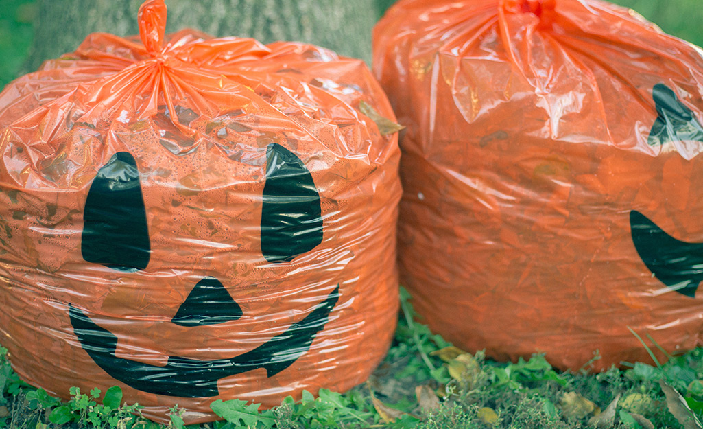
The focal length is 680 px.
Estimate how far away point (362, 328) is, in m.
1.03
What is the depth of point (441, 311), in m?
1.14
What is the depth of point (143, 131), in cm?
87.0
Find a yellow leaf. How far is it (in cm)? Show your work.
Pixel: (380, 119)
Edges: (359, 103), (396, 132)
Size in pixels = sqrt((396 - 359)^2 + (132 - 103)^2) = 47 px
Physical size: about 7.0 cm
Depth = focal length * physical size / size in pixels = 680 * 7.0 / 47 = 101.3 cm
